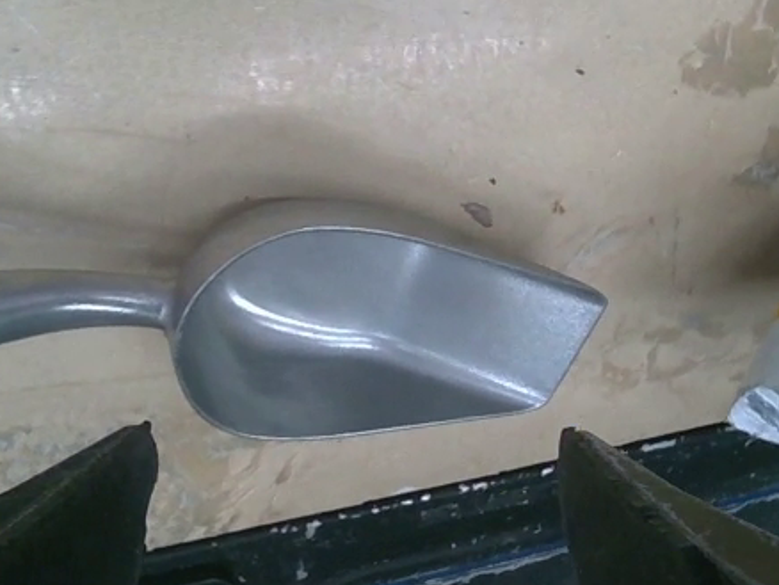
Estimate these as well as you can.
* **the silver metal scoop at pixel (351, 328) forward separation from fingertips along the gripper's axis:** 3.0 in
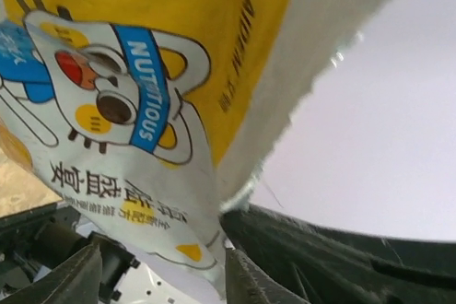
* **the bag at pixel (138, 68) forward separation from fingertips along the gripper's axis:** 3.2 in
